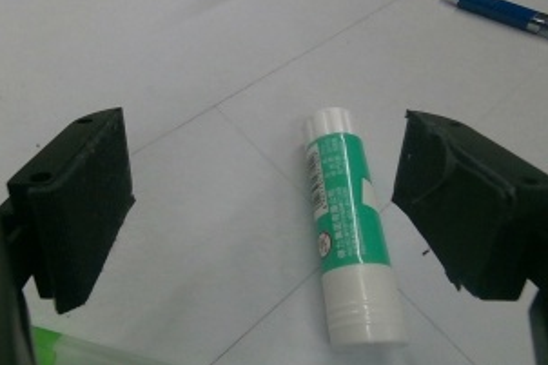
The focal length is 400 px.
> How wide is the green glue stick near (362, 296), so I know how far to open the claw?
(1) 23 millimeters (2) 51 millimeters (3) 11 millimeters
(1)
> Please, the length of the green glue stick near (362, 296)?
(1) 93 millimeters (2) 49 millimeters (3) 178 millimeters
(1)
